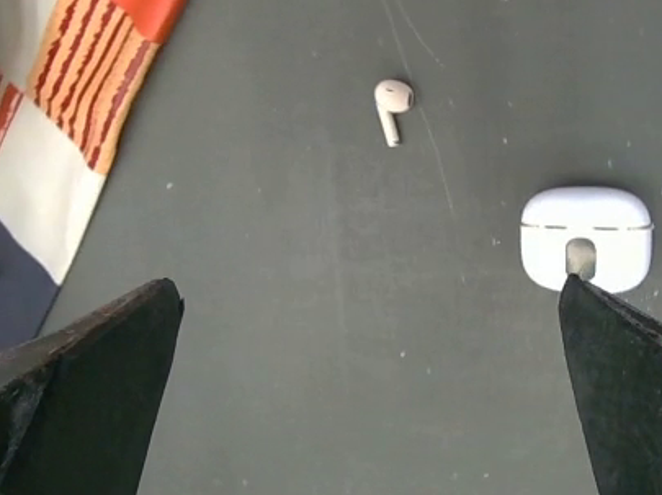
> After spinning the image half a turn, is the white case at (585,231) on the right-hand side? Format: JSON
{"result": "no"}
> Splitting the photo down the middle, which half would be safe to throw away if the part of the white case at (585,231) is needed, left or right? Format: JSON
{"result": "left"}
